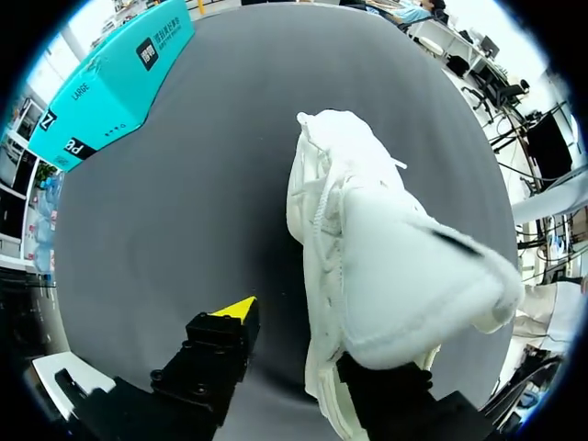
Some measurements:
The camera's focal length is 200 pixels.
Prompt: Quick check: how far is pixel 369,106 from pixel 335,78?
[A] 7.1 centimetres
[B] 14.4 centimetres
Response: [A] 7.1 centimetres

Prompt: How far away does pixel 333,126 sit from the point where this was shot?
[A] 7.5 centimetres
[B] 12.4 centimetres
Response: [B] 12.4 centimetres

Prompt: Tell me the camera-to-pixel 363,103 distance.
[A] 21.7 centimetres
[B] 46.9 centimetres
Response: [A] 21.7 centimetres

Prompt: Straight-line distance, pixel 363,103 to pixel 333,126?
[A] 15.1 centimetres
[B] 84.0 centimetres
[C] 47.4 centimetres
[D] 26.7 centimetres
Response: [A] 15.1 centimetres

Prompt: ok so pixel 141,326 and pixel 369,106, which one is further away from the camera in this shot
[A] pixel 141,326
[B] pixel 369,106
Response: [B] pixel 369,106

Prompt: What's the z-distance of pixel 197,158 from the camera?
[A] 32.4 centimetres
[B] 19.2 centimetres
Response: [B] 19.2 centimetres

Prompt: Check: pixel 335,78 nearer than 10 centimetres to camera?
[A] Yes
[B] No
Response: [B] No

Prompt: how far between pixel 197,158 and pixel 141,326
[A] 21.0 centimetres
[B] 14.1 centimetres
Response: [A] 21.0 centimetres

